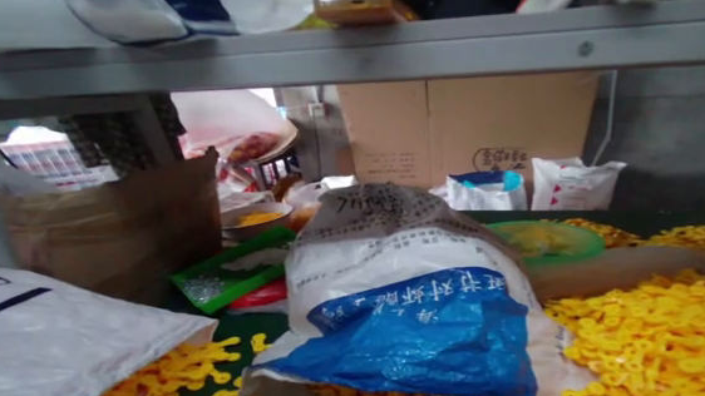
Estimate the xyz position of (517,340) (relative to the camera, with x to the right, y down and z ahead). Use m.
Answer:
(0.172, 0.198, 0.371)

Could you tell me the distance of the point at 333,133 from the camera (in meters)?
2.490

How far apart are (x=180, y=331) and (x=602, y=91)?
7.423 feet

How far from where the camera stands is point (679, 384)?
315 millimetres

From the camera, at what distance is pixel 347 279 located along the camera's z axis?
19.03 inches

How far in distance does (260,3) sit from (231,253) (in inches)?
23.07

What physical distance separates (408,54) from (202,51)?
0.573ft

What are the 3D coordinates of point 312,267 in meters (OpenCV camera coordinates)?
(-0.054, 0.132, 0.549)

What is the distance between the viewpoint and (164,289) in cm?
75.0

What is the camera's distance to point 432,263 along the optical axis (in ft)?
1.454

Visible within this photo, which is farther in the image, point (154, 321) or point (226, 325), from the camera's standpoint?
point (226, 325)

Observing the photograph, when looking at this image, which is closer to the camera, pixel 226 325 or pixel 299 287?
pixel 299 287

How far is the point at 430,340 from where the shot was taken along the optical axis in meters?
0.336

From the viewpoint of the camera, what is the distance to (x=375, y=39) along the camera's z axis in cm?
34.2

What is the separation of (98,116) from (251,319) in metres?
0.529

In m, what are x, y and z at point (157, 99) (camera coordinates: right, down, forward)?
(-0.344, -0.223, 0.815)

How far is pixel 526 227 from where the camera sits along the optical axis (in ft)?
3.147

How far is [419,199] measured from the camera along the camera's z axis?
1.951ft

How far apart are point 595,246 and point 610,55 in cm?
54.5

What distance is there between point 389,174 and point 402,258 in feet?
6.931
